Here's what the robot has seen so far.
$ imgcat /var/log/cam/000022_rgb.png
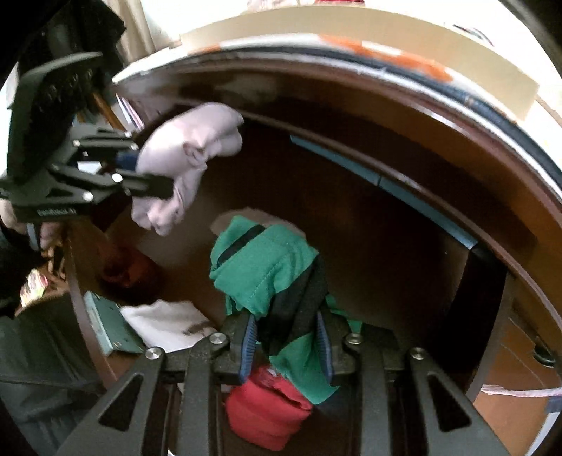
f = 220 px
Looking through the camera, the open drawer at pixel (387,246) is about 174 mm away.
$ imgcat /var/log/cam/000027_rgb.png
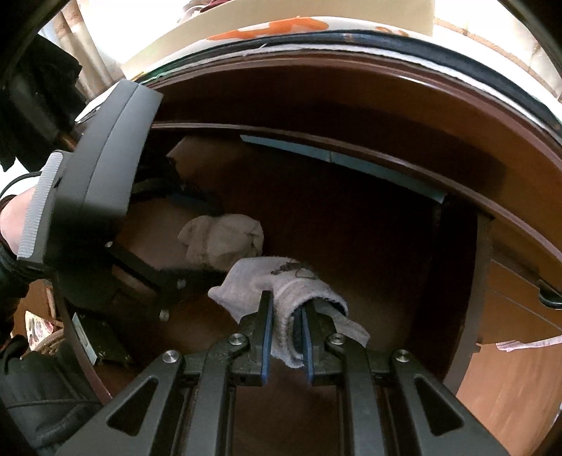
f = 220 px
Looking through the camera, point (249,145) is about 256 mm away.
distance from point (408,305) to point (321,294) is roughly 95 mm
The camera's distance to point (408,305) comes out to 144 mm.
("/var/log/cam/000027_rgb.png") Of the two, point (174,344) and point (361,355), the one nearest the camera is point (361,355).
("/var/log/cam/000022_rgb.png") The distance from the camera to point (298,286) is 92 mm.
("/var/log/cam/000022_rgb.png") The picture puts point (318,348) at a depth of 83 mm.
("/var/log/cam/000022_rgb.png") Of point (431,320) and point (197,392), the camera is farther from point (431,320).
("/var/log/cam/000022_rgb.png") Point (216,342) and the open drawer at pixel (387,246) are 159 mm apart.
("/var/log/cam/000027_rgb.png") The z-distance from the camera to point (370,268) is 164 mm.
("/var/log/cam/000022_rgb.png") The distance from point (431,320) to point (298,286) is 135 mm.
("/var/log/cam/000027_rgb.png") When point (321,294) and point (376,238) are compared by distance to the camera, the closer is point (321,294).
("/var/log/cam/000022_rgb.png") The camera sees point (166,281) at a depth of 195 mm.
